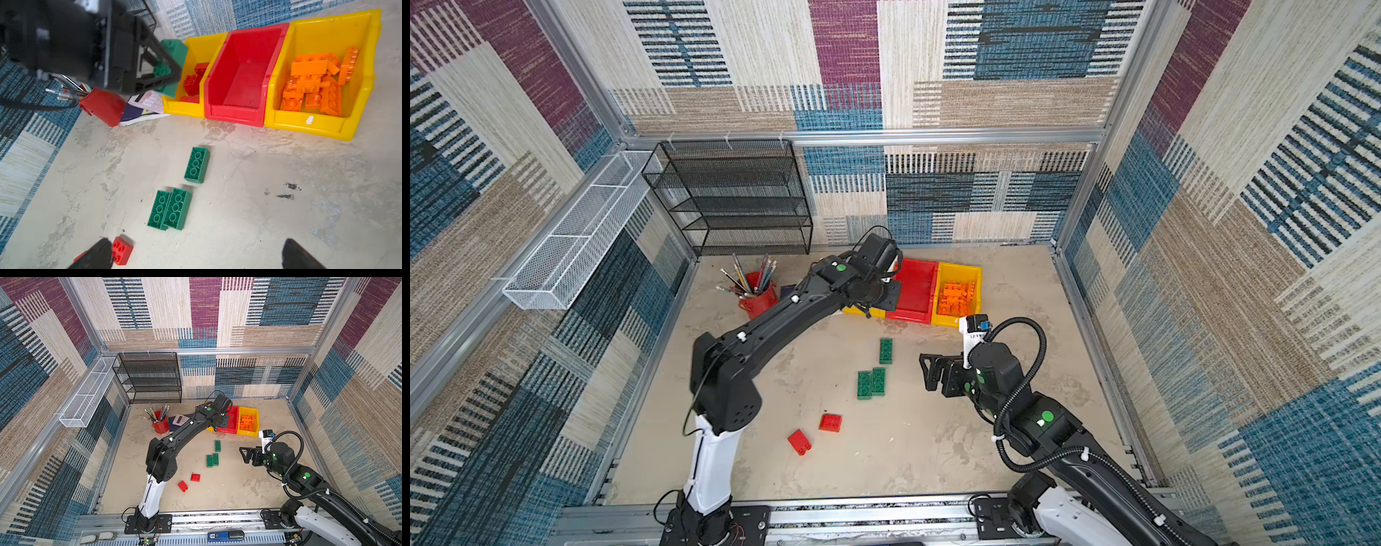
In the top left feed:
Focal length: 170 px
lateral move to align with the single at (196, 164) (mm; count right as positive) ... 3
